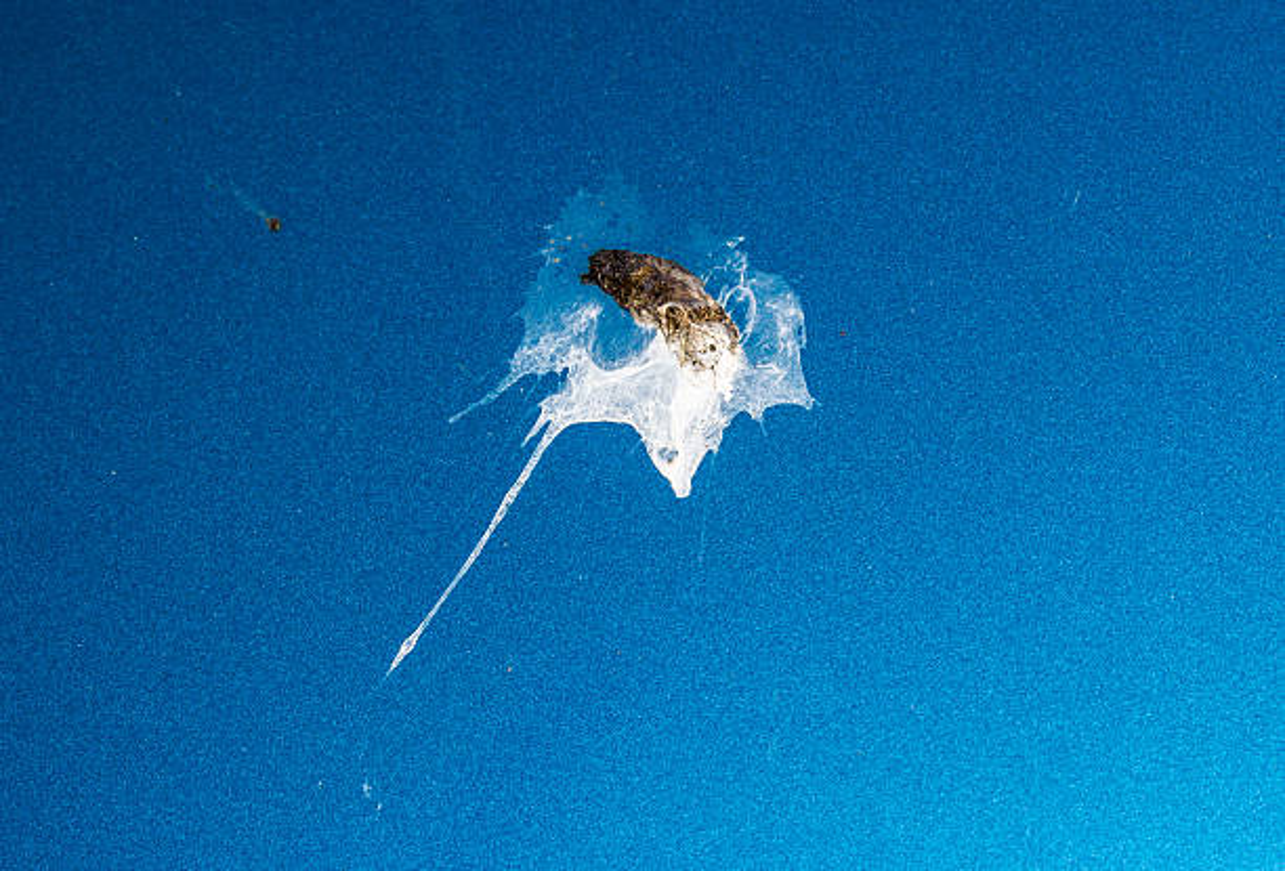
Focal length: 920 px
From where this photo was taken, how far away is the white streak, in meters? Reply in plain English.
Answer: Roughly 0.083 m from the viewpoint.
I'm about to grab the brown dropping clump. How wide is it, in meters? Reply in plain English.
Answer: My estimate is 0.006 m.
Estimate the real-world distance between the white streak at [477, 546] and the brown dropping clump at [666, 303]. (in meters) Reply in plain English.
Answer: approx 0.027 m
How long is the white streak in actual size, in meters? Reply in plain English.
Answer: close to 0.027 m
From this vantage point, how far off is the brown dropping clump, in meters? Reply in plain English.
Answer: Roughly 0.081 m from the viewpoint.
